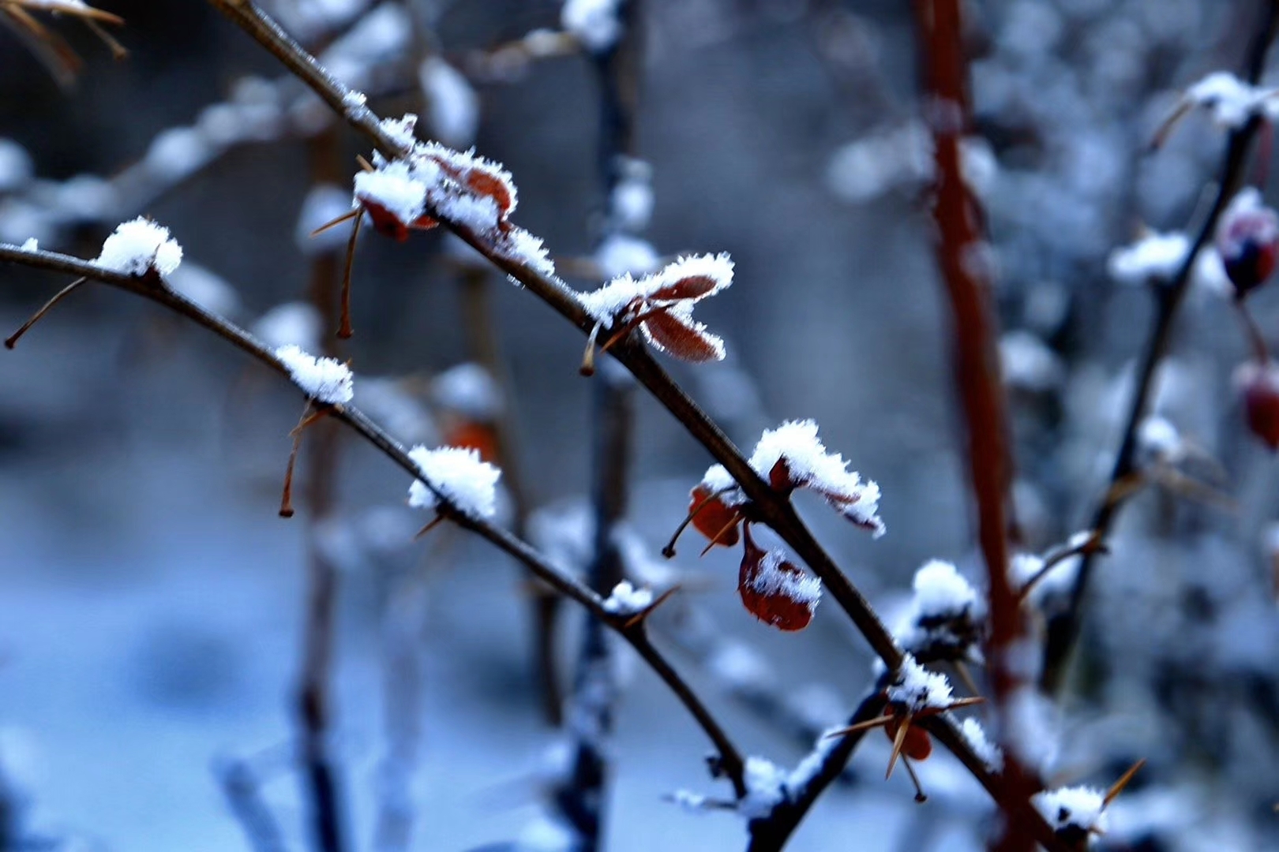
Taking depth into account, the snow cap on branch at (454, 480) and point (1243, 117) are 14 centimeters apart.
Taking depth into account, point (607, 326) and the red leaf at (775, 589) are 4 centimeters apart.
The estimated depth of point (403, 182) from the camera is 17 centimeters.
The depth of the snow cap on branch at (454, 480) is 20 centimeters.
